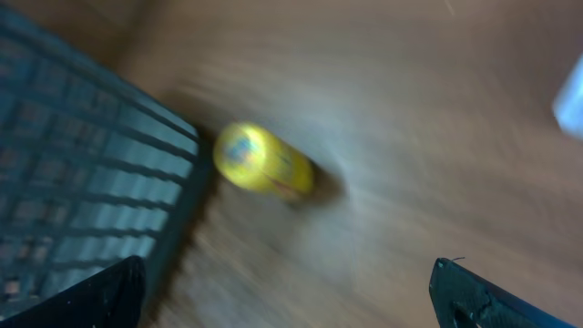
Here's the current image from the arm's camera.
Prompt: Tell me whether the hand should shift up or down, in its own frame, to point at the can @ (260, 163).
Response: down

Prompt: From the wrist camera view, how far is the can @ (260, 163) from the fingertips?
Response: roughly 15.8 cm

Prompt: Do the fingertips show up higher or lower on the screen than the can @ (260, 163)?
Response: lower

